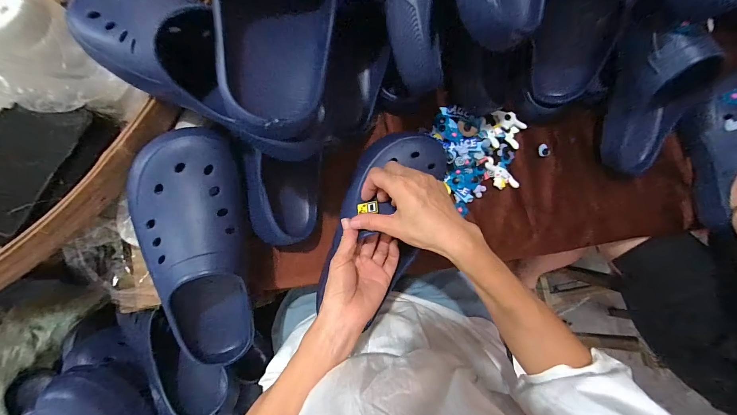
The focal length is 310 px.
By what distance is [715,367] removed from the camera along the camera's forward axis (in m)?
0.49

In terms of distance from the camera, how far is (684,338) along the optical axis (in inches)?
20.16

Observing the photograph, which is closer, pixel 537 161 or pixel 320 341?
pixel 320 341

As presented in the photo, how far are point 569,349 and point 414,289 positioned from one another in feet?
0.85

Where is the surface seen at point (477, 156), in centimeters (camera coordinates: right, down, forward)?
(16.6, -7.8, 47.2)

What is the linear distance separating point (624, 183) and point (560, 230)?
127 millimetres

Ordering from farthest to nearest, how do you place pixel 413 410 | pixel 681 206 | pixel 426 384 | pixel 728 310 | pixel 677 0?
pixel 681 206
pixel 728 310
pixel 677 0
pixel 426 384
pixel 413 410

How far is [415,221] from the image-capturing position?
0.32m

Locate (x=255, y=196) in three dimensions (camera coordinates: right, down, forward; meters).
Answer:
(-0.138, -0.013, 0.376)

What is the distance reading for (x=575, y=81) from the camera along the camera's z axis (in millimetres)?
449

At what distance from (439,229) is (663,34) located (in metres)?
0.41

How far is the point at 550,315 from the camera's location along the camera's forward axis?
1.098 feet

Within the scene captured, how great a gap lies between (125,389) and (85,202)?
292mm

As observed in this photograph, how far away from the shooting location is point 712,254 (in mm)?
494

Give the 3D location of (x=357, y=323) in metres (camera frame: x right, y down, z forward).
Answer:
(-0.012, 0.125, 0.335)

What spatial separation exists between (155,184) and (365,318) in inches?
10.41

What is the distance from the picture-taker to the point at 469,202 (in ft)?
1.55

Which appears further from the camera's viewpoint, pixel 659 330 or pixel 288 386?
pixel 659 330

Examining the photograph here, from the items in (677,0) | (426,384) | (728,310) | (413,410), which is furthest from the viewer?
(728,310)

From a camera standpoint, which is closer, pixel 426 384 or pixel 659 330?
pixel 426 384

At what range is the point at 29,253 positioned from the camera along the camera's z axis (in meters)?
0.33

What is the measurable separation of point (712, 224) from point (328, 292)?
0.62 meters

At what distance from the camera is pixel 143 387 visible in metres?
0.46
